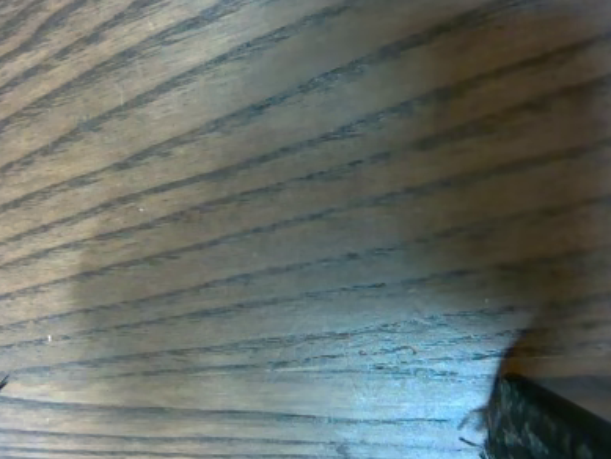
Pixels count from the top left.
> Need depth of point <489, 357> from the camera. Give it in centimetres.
10.0 centimetres.
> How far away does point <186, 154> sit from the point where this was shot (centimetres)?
10.0 centimetres.
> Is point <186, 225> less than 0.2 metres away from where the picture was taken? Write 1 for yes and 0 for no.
1
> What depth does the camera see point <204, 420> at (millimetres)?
124 millimetres.
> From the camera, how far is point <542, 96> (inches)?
3.3 inches.
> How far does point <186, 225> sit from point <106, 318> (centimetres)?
3.6 centimetres.
